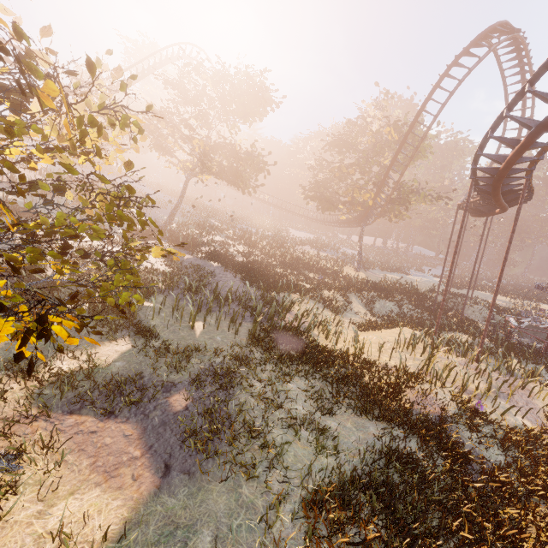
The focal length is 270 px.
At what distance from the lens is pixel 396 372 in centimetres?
1048

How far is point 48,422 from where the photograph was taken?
5477mm

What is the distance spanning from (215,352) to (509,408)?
34.5ft

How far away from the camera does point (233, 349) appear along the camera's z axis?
9242mm

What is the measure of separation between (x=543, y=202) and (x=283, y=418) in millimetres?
83794

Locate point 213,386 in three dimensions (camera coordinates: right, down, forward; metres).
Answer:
(-1.56, 2.91, 7.08)

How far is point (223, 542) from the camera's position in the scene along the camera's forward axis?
12.9 feet

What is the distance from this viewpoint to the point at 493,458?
27.0 feet

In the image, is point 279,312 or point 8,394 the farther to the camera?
point 279,312

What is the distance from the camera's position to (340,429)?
23.1 feet

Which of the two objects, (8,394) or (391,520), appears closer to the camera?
(391,520)

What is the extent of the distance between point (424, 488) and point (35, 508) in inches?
282

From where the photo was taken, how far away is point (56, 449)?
496 cm

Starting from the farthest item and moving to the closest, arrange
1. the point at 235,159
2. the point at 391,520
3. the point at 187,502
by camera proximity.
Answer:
the point at 235,159 > the point at 391,520 > the point at 187,502

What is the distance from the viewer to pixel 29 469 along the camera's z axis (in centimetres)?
455

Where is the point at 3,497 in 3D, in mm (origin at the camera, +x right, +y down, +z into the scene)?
(-3801, 3139, 3855)

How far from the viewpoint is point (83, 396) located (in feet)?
19.6

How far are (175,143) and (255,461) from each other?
23639 mm

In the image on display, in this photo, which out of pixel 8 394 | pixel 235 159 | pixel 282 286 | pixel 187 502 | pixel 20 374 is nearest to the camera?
pixel 187 502

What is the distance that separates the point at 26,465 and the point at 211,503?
3.18 metres

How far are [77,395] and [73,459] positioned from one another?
5.50 feet

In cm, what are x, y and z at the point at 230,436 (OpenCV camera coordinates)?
(-92, 345, 583)

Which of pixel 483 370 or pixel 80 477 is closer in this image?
pixel 80 477
